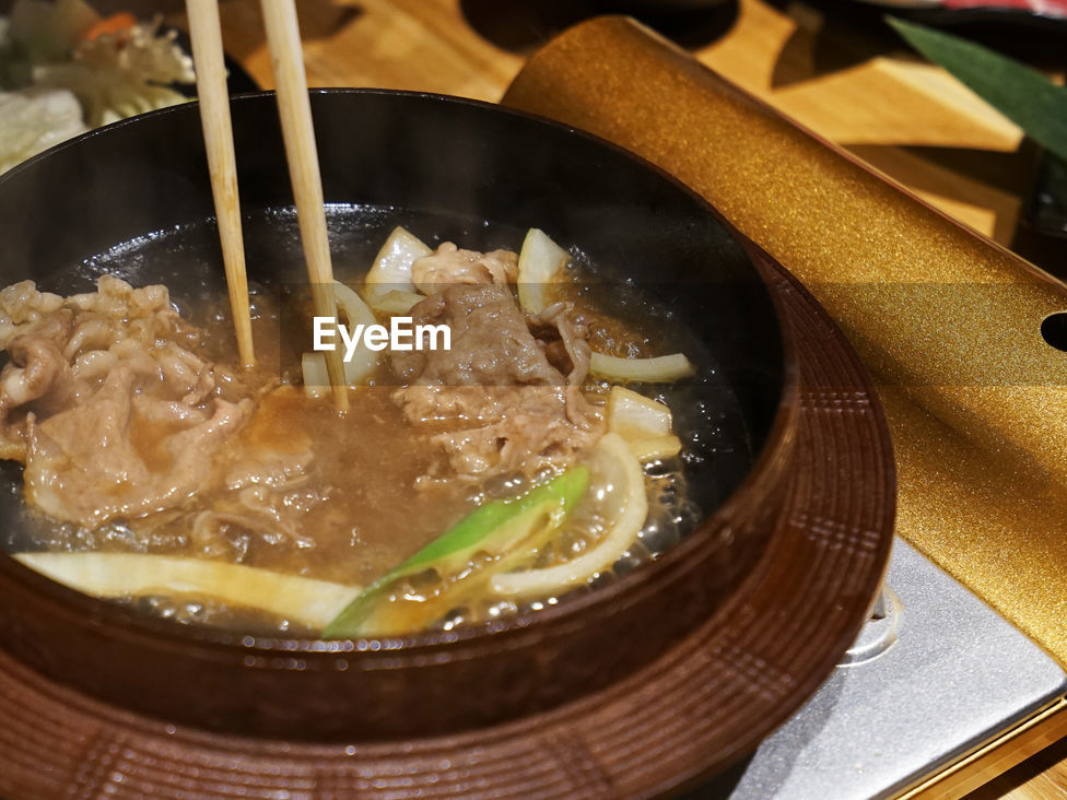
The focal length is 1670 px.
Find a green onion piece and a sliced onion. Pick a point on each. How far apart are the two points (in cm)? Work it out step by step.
Green onion piece: pixel (468, 544), depth ≈ 43.6 cm
Sliced onion: pixel (194, 581), depth ≈ 42.7 cm
Offset in the image plane ≈ 7.0 cm
Depth offset = 43.6 − 42.7 = 0.9 cm
Straight-line distance = √(offset in the image plane² + depth offset²) = √(7.0² + 0.9²) = 7.1 cm
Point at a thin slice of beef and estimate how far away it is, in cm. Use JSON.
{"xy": [108, 401], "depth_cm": 46.5}
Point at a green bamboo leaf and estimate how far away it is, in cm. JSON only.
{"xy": [1044, 107], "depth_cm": 63.9}
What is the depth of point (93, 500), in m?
0.449
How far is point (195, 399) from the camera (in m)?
0.480
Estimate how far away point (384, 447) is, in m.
0.476
